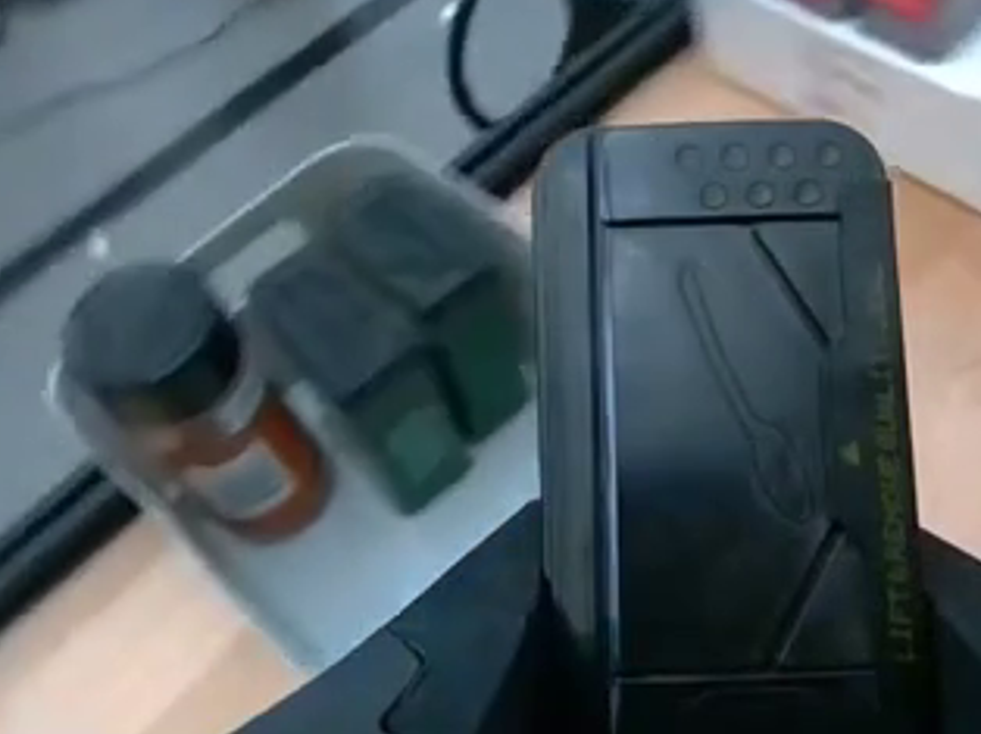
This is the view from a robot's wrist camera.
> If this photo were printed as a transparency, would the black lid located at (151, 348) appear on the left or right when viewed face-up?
left
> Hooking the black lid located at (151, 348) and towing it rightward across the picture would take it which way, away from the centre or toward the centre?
toward the centre
